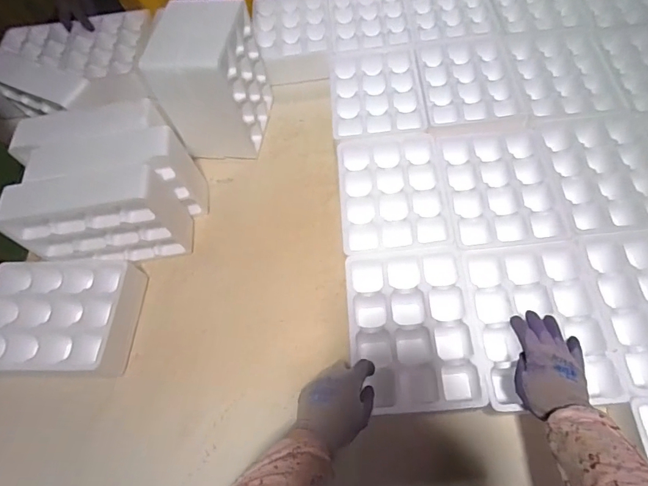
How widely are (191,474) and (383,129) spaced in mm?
687

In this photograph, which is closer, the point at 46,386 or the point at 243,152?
the point at 46,386

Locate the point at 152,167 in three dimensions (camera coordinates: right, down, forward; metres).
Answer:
(-0.287, -0.127, 0.730)

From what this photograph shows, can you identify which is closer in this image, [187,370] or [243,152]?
[187,370]

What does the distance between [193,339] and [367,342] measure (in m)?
0.304

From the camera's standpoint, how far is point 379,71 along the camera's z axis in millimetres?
921

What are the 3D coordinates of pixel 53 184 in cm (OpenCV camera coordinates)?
(-44.6, -9.8, 72.6)

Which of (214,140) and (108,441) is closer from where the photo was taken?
(108,441)

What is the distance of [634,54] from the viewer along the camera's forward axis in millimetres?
882

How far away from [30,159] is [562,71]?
1037 millimetres

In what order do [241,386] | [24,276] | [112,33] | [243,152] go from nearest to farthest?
[241,386] < [24,276] < [243,152] < [112,33]

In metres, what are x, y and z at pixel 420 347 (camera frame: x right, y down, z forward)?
(0.156, 0.168, 0.666)

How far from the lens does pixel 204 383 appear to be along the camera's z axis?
0.700m

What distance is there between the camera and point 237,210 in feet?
2.840

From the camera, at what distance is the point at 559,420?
1.468 feet

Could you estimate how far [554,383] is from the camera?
48.6cm

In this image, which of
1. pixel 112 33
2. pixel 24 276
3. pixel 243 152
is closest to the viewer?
pixel 24 276

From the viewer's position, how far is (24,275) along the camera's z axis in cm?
78.7

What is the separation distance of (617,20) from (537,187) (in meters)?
0.570

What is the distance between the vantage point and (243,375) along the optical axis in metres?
0.696

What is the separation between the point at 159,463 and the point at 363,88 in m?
0.787

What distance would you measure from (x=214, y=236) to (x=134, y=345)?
0.787 ft

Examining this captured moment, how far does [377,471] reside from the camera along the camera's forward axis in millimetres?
593
